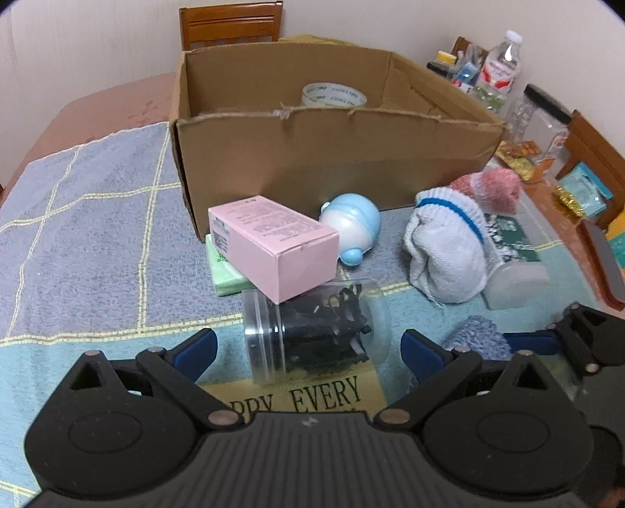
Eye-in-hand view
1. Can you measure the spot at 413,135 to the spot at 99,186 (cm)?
~31.2 cm
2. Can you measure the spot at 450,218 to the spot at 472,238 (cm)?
~2.4 cm
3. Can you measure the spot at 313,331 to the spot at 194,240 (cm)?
~13.7 cm
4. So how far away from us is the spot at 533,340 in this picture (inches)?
Close to 6.2 in.
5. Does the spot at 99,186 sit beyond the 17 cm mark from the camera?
yes
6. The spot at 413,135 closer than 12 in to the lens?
yes
